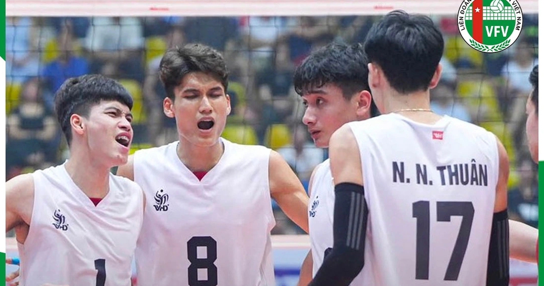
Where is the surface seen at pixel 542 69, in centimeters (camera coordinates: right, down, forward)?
(91, -25, 605)

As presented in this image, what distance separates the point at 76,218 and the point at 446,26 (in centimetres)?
315

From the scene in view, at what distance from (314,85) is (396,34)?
1292 mm

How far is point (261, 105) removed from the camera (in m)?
9.48

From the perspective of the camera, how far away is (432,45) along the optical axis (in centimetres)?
496

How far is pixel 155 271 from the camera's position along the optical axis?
266 inches

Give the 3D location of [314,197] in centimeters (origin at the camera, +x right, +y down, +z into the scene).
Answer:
(14, 18, 593)

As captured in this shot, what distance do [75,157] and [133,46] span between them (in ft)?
9.66

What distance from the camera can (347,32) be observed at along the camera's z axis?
31.3 ft

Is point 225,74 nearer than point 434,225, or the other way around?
point 434,225

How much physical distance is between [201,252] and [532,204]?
10.2ft

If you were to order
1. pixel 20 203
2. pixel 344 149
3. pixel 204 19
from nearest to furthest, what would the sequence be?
pixel 344 149 → pixel 20 203 → pixel 204 19

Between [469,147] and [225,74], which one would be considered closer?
[469,147]

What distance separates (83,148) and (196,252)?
58cm

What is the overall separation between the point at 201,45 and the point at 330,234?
5.01 feet

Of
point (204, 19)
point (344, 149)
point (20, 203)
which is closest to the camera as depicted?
point (344, 149)

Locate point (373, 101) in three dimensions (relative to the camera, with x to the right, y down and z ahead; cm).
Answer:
(32, -13, 568)

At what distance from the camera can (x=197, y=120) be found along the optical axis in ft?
22.0

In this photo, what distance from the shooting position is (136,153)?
7.16 meters

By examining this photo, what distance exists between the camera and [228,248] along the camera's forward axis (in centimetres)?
679

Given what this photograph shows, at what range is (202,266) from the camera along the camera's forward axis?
679cm

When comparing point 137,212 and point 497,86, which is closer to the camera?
point 137,212

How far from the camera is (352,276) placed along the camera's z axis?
4664 mm
